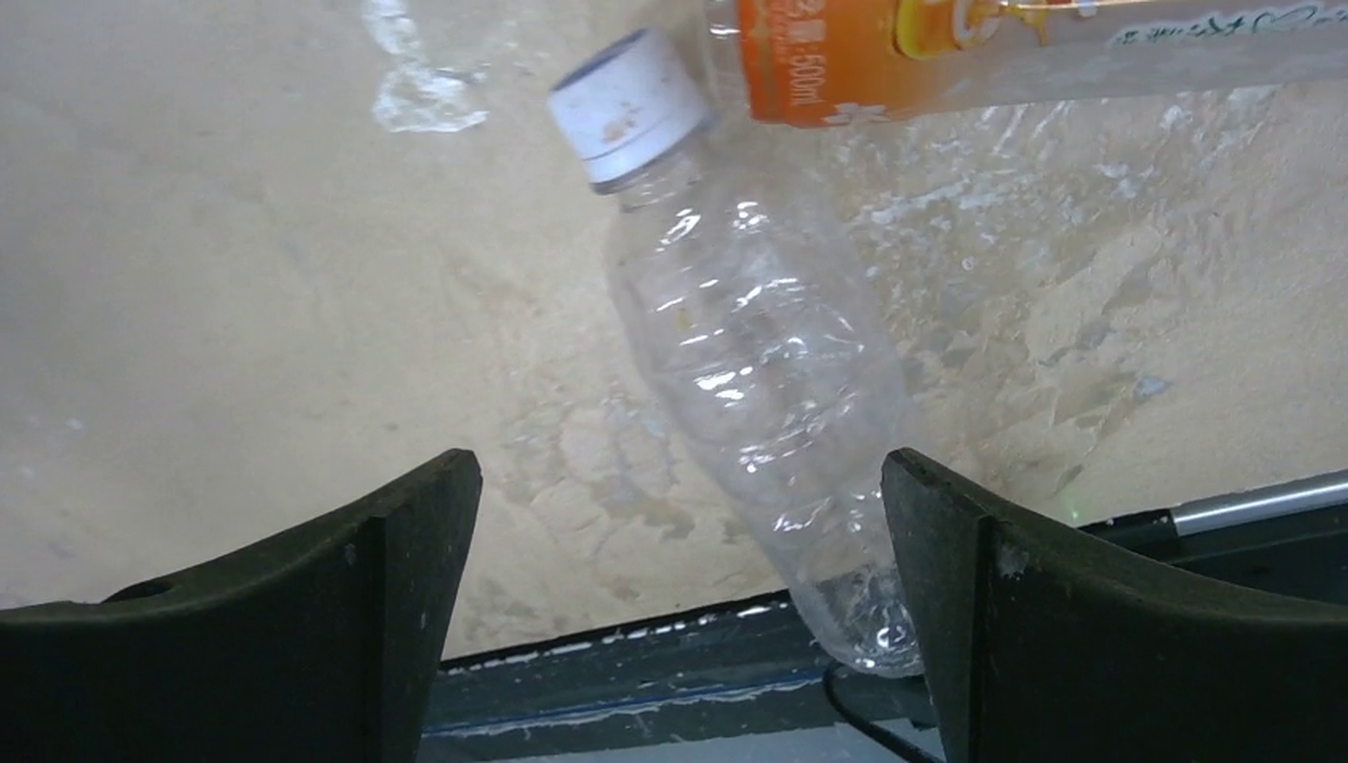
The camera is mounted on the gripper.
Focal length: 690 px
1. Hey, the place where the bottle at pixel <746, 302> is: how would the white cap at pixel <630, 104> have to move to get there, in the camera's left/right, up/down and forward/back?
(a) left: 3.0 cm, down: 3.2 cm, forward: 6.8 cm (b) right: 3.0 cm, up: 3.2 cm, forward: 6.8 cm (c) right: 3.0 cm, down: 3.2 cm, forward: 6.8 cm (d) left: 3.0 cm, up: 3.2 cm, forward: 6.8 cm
c
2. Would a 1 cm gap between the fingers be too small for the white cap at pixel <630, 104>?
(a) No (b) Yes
b
